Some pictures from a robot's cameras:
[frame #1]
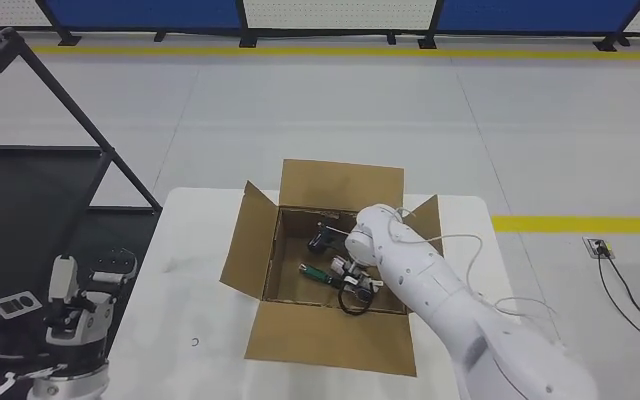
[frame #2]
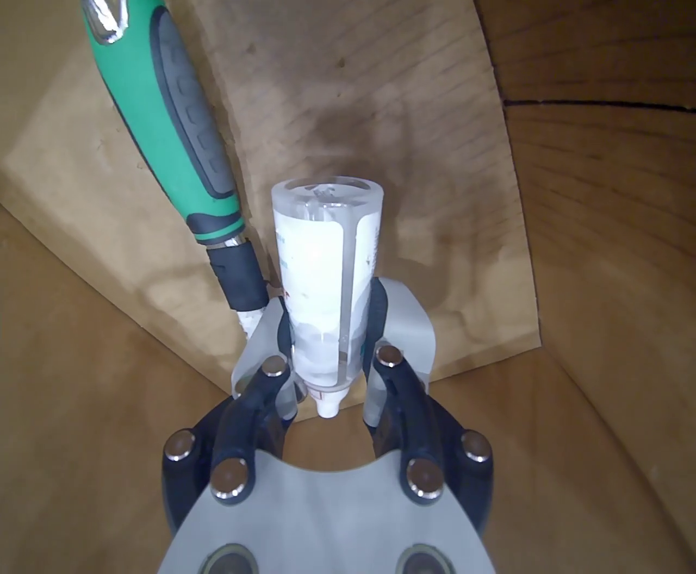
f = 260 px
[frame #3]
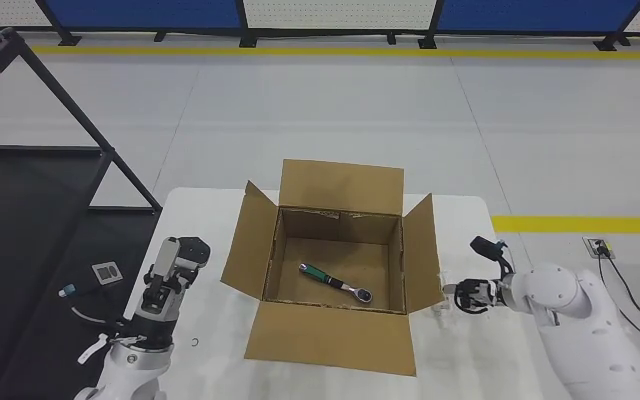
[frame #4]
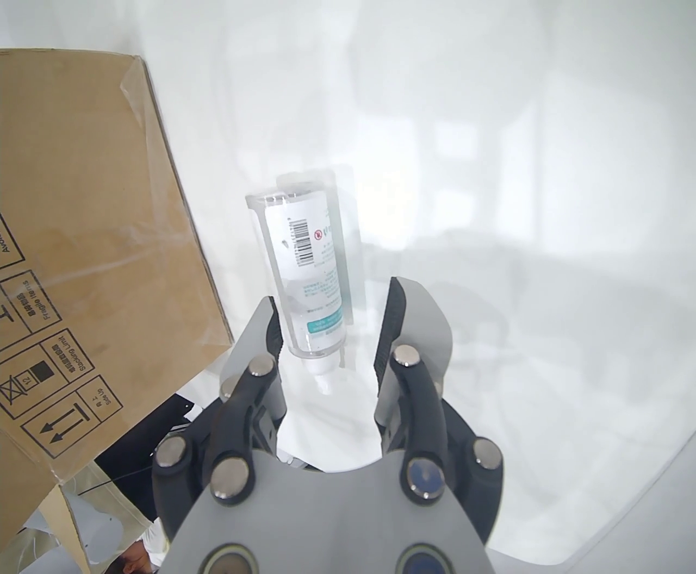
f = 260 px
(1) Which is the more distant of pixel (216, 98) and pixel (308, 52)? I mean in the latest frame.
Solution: pixel (216, 98)
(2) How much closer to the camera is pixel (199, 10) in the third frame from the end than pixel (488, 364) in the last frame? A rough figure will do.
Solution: 7 cm
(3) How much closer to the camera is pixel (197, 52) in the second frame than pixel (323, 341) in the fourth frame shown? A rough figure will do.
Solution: 7 cm
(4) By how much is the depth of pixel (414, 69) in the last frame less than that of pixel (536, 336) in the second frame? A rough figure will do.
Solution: 7 cm
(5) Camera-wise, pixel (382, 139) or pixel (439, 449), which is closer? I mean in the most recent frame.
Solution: pixel (439, 449)
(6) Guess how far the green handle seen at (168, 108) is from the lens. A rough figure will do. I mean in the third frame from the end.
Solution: 8 cm
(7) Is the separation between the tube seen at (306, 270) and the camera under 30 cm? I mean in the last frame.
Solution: yes
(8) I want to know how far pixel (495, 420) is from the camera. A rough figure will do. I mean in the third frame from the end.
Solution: 16 cm
